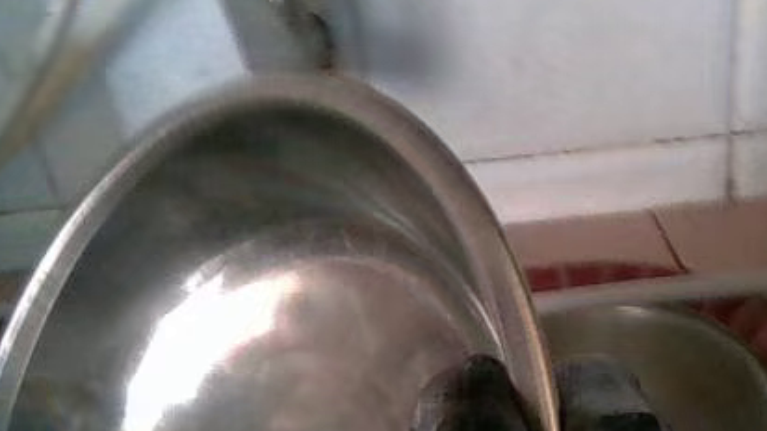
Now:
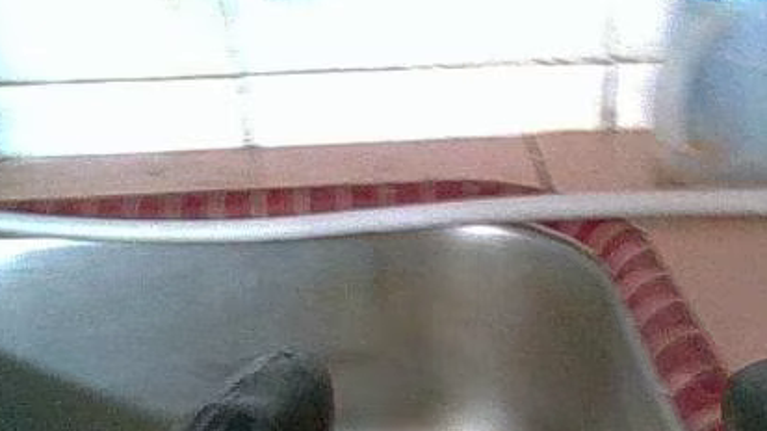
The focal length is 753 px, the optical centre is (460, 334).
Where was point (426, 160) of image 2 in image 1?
[556, 242]
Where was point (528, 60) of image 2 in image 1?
[647, 140]
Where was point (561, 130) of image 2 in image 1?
[684, 204]
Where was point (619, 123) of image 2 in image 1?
[742, 194]
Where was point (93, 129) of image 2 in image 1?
hidden
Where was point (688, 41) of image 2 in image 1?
out of view
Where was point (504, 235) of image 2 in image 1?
[639, 314]
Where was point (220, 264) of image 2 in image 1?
hidden
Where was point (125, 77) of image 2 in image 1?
hidden
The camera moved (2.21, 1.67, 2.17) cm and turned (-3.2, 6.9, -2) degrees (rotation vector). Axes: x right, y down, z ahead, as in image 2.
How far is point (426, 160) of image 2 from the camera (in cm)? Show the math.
Match in image 1: (556, 242)
Lens distortion: small
With the camera's turn undone = (556, 242) rotated by (3.2, -6.9, 2) degrees = (469, 202)
Parallax in x = 469 - 426 = 43 px
Pixels from centre = 469 - 460 = 9 px
Depth = (focal length * move right - pixels from centre * move ahead) / parallax = (753 * 2.21 - 9 * 2.17) / 43 = (1664.13 - 19.53) / 43 = 1644.6 / 43 = 38.2 cm
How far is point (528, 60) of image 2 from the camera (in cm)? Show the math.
Match in image 1: (647, 140)
Lens distortion: small
With the camera's turn undone = (647, 140) rotated by (3.2, -6.9, 2) degrees = (563, 105)
Parallax in y = 105 - 60 = 45 px
Pixels from centre = 105 - 334 = -229 px
Depth = (focal length * move down - pixels from centre * move ahead) / parallax = (753 * 1.67 - (-229) * 2.17) / 45 = (1257.51 - (-496.93)) / 45 = 1754.44 / 45 = 39.0 cm
